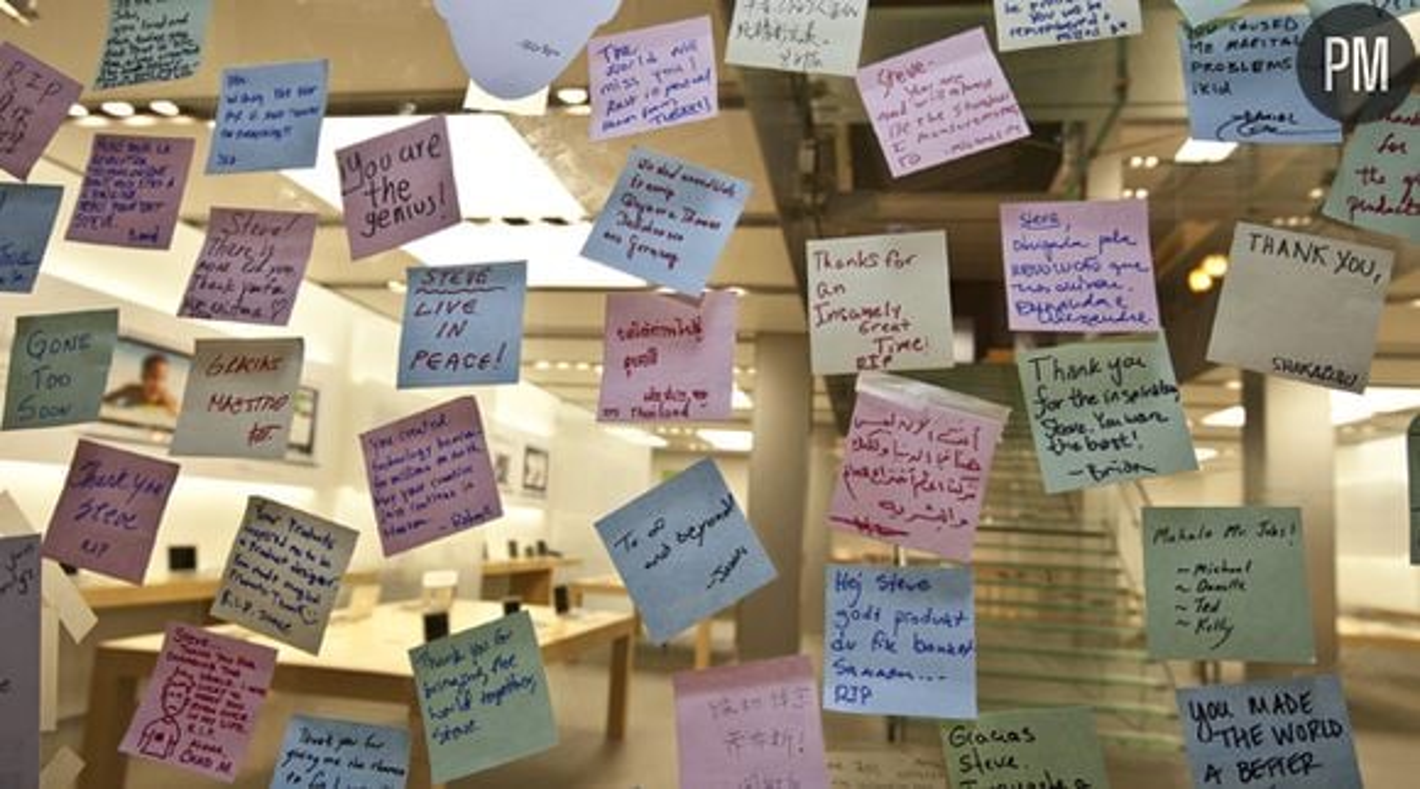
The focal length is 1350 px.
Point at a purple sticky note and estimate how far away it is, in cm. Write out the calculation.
Position in the image: (941, 104)
Endpoints: (867, 113), (1014, 94)
Size in pixels = sqrt((1014 - 867)^2 + (113 - 94)^2) = 148 px
True size: about 7.8 cm
Depth = focal length * true size / size in pixels = 1350 * 7.8 / 148 = 71.1 cm
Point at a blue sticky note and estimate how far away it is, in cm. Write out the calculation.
Position in the image: (684, 550)
Endpoints: (657, 643), (713, 461)
Size in pixels = sqrt((713 - 657)^2 + (643 - 461)^2) = 190 px
True size: about 9.8 cm
Depth = focal length * true size / size in pixels = 1350 * 9.8 / 190 = 69.6 cm
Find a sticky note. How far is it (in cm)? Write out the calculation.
Position in the image: (916, 464)
Endpoints: (904, 547), (929, 385)
Size in pixels = sqrt((929 - 904)^2 + (547 - 385)^2) = 164 px
True size: about 8.3 cm
Depth = focal length * true size / size in pixels = 1350 * 8.3 / 164 = 68.3 cm
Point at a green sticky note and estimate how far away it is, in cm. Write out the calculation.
Position in the image: (1227, 584)
Endpoints: (1144, 542), (1311, 628)
Size in pixels = sqrt((1311 - 1144)^2 + (628 - 542)^2) = 188 px
True size: about 9.2 cm
Depth = focal length * true size / size in pixels = 1350 * 9.2 / 188 = 66.1 cm
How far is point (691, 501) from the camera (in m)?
0.70
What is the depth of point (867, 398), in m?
0.69
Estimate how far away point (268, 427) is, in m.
0.76
